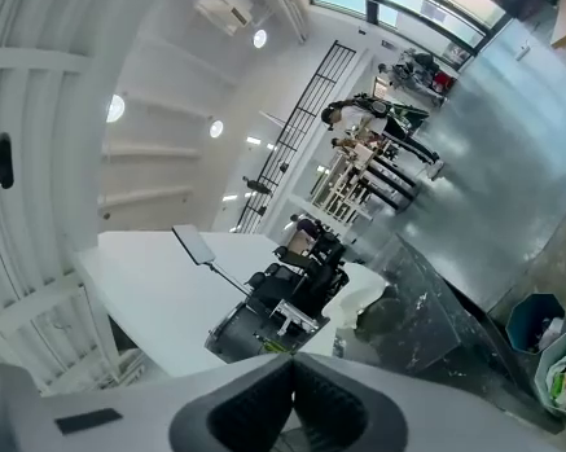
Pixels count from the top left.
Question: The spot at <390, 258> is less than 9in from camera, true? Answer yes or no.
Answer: no

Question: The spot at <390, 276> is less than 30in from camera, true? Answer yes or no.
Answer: yes

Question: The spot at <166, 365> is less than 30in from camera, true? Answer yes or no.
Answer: no

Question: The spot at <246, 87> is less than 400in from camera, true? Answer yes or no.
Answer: yes

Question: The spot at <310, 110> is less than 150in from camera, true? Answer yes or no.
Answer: no

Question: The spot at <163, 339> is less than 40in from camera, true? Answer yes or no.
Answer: no

